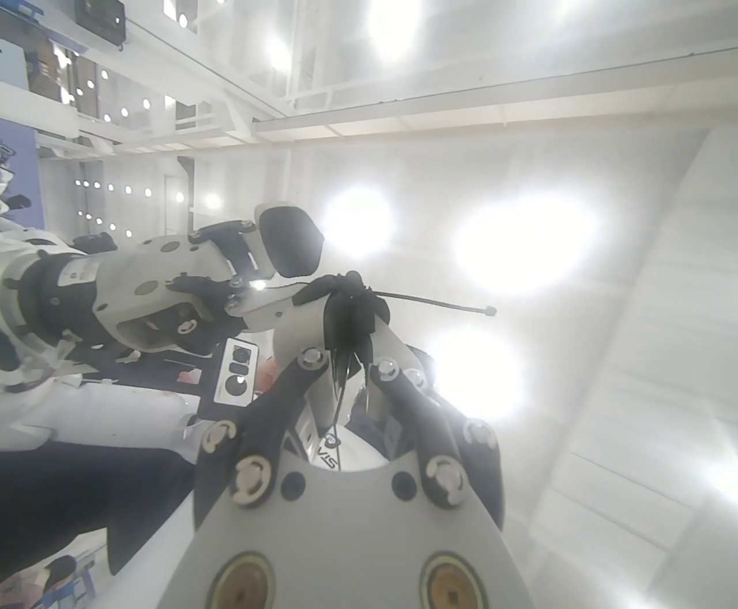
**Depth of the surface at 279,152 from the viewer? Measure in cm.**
821.2

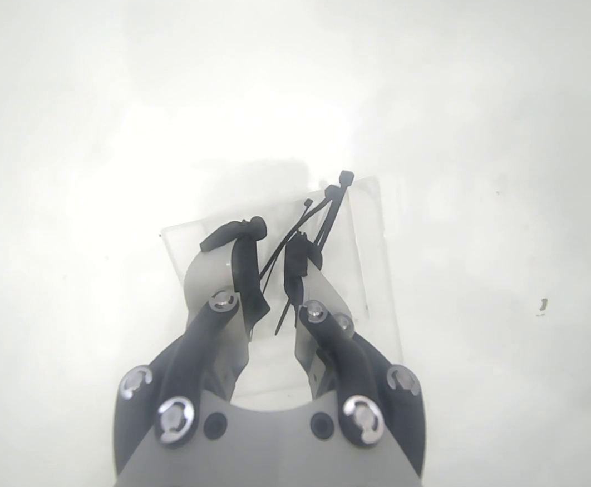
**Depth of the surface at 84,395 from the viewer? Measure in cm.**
17.7

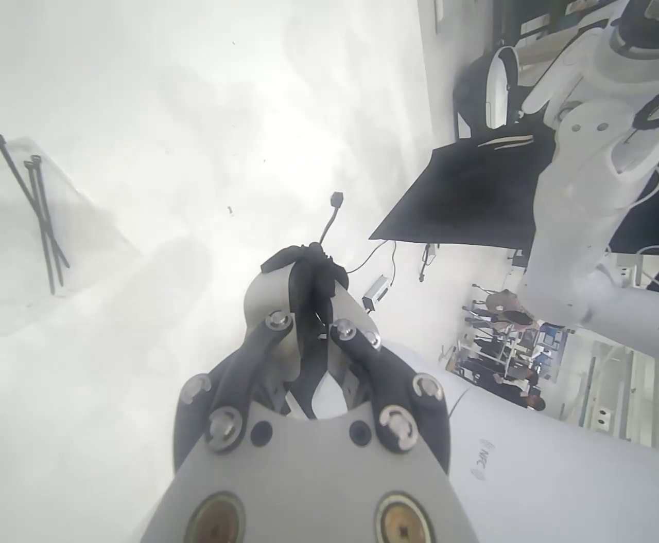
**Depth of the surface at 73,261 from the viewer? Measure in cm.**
19.4

